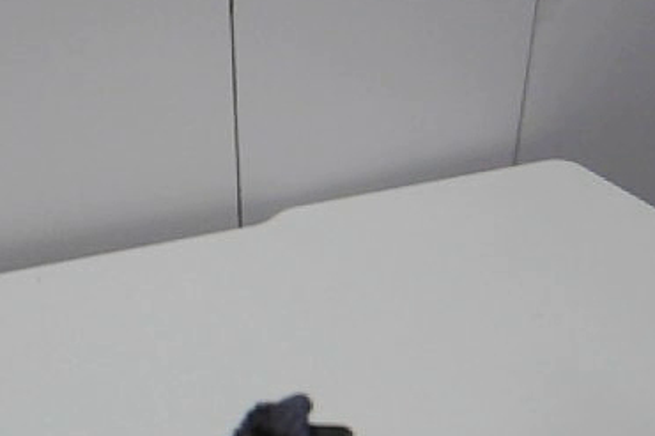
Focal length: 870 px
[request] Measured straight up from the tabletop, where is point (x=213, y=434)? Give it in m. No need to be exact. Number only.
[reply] 0.00
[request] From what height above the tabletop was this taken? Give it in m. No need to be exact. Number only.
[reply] 0.46
